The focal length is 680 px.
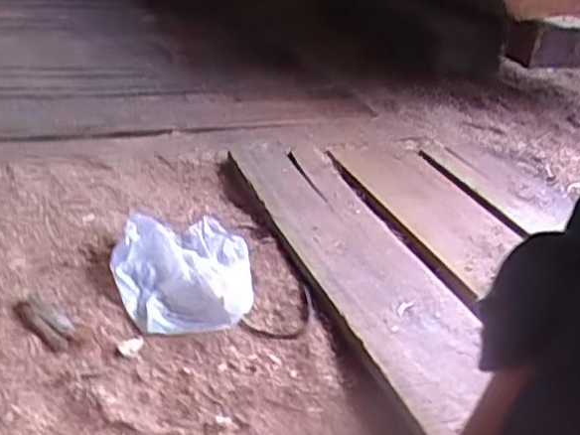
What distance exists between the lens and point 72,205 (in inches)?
43.82

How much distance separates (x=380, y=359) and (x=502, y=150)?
955 millimetres

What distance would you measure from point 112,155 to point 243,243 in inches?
17.06

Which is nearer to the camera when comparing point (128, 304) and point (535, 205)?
point (128, 304)

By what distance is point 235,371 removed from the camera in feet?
2.675

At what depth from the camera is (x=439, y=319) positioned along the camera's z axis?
0.902m

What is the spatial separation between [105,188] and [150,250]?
11.13 inches

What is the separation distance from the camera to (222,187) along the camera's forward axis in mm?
1242

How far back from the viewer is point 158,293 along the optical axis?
0.893 metres

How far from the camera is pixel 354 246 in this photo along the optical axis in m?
1.057

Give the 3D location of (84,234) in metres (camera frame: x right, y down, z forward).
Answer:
(-0.319, 0.027, 1.048)

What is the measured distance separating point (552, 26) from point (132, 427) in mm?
1444

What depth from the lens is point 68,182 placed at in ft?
3.900

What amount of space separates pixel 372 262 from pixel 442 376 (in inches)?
10.12

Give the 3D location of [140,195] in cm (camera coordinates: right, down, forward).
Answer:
(-26.8, -4.0, 120.8)

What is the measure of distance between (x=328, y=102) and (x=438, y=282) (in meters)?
0.902

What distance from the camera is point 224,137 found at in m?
1.455

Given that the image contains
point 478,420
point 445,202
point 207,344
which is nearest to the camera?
point 478,420

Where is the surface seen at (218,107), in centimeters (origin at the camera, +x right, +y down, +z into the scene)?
(-17.3, -26.8, 165.0)

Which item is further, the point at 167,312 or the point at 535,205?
the point at 535,205

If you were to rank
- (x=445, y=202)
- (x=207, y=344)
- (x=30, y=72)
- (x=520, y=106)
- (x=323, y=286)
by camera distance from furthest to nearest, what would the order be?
1. (x=520, y=106)
2. (x=30, y=72)
3. (x=445, y=202)
4. (x=323, y=286)
5. (x=207, y=344)

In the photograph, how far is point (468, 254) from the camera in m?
1.075

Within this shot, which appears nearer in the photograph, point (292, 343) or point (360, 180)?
point (292, 343)
